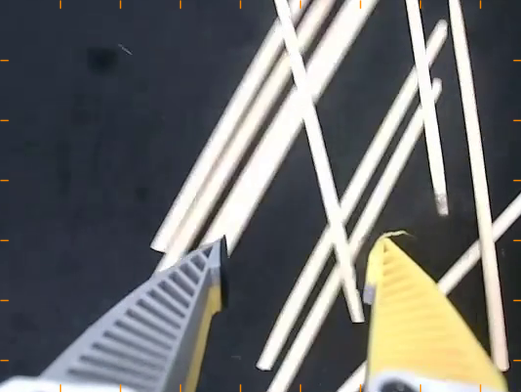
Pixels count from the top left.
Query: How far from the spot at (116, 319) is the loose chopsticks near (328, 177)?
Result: 13.9cm
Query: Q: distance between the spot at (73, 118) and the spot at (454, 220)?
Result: 19.4cm
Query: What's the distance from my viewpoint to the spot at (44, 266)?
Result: 20.8cm
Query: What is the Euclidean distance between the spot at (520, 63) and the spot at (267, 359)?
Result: 19.5cm
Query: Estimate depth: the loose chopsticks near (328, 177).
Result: 21.5cm
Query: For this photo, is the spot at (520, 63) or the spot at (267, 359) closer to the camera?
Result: The spot at (267, 359)
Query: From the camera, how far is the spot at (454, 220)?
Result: 21.4cm
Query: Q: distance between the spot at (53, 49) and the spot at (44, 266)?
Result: 11.3cm
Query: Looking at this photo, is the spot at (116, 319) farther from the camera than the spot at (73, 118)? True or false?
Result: False
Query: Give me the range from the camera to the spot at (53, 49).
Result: 23.0cm
